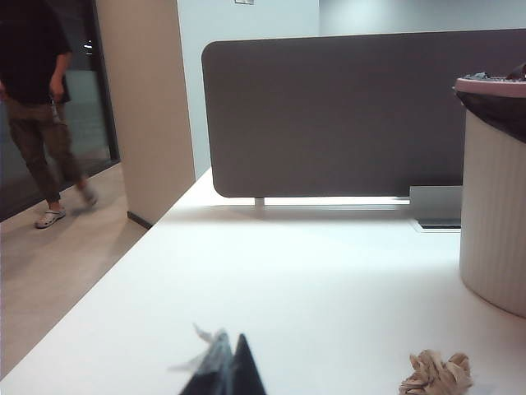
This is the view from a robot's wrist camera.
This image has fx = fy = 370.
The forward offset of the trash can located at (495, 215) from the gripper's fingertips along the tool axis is 30.1 cm.
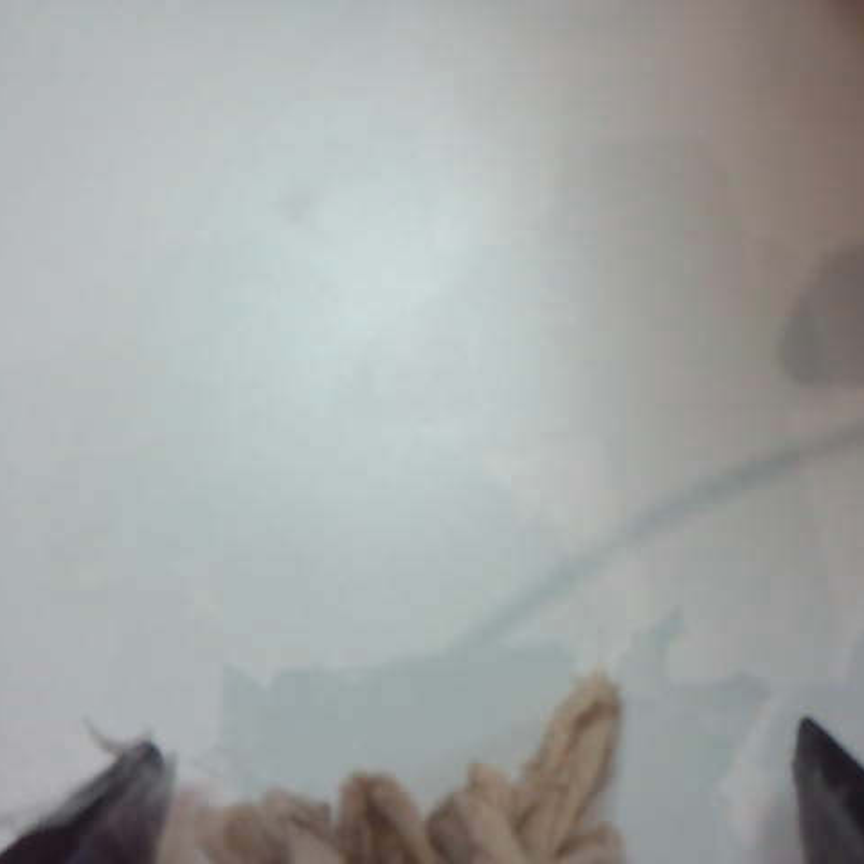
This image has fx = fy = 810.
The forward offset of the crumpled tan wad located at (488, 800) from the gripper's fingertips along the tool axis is 1.4 cm.
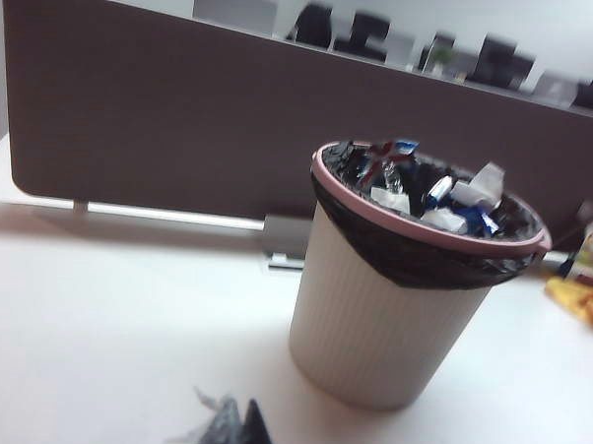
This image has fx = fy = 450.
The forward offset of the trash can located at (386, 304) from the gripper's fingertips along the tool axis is 29.7 cm.
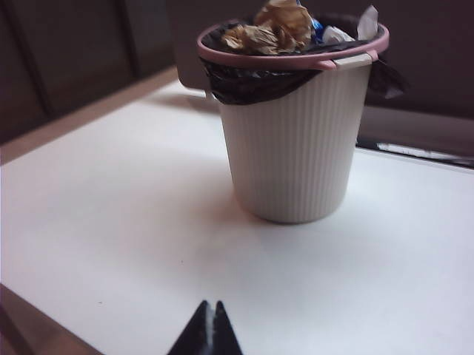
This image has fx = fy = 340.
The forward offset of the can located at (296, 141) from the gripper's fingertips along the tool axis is 32.1 cm.
